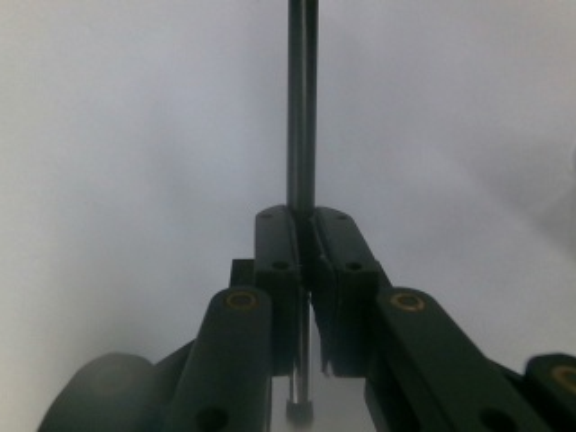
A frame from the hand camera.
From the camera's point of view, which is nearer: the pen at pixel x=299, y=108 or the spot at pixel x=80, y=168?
pen at pixel x=299, y=108
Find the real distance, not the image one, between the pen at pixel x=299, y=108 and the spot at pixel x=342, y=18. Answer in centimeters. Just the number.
6.8
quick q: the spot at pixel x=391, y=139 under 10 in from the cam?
Yes
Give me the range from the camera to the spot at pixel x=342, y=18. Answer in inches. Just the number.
5.5
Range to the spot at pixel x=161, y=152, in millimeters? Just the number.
143
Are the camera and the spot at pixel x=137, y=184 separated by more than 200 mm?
No
